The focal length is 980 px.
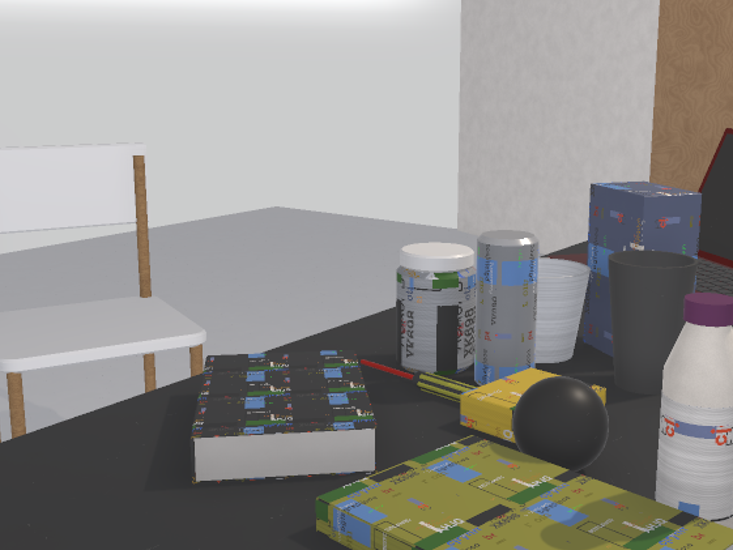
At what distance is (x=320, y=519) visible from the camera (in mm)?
595

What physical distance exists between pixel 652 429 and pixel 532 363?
0.127 metres

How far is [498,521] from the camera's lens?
1.834 ft

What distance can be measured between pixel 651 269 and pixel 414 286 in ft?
0.677

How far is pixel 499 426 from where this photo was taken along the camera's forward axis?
28.94 inches

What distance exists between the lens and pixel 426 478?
61.8cm

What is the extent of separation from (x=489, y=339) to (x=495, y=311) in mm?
26

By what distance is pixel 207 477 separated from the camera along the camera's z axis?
670 mm

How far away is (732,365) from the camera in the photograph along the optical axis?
1.805 feet

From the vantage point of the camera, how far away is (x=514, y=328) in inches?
32.31

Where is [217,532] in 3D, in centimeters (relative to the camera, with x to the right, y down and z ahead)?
(-8.9, 15.5, 60.1)

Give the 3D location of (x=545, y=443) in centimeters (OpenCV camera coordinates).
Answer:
(11.9, 11.2, 64.4)

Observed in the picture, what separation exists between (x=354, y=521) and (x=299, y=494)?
0.087 meters

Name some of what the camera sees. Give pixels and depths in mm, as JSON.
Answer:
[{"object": "screwdriver", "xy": [429, 382], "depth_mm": 832}, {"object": "ball", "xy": [561, 422], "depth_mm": 640}, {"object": "bottle", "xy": [703, 413], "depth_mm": 552}]

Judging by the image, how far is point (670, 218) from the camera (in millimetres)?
873
